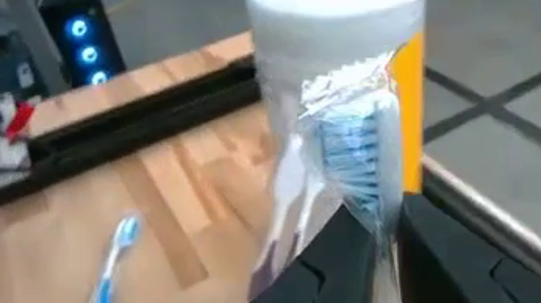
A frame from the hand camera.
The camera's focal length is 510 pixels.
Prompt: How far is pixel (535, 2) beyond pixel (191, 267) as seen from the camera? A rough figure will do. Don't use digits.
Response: two hundred fifteen centimetres

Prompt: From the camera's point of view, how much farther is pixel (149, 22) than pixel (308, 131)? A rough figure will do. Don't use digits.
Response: two hundred ninety-nine centimetres

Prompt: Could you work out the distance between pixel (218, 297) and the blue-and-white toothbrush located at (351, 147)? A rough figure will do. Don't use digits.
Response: thirty-two centimetres

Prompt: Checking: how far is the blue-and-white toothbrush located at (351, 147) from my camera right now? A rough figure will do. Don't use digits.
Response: ten centimetres

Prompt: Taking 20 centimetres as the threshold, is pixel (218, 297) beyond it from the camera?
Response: yes

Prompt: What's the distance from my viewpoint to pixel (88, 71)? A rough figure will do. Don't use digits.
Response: two hundred eighteen centimetres

